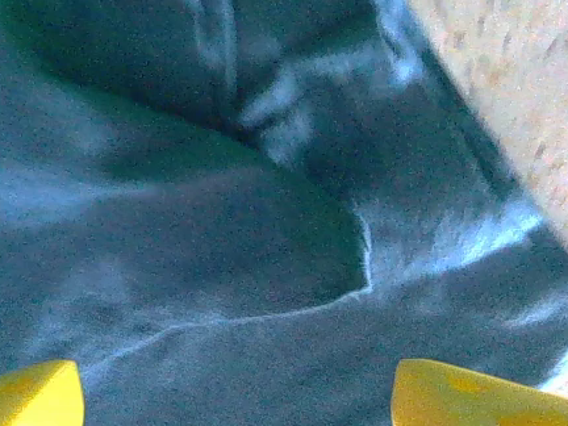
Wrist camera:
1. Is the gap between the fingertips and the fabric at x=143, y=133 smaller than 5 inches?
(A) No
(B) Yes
(B) Yes
